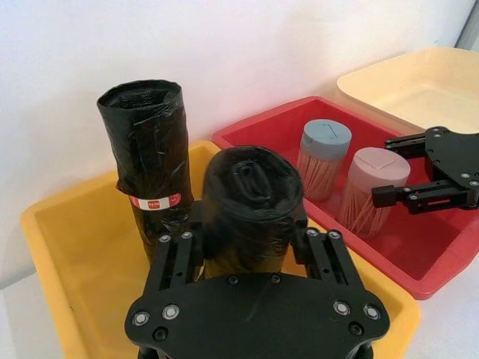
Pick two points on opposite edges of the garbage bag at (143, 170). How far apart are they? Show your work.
Actual span ≈ 4.7 cm
Endpoints: (118, 177), (188, 160)
Span in the image = √((188 − 118)² + (177 − 160)²) = 72 px
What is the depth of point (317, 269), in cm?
13.6
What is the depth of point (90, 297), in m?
0.249
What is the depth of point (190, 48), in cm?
26.8
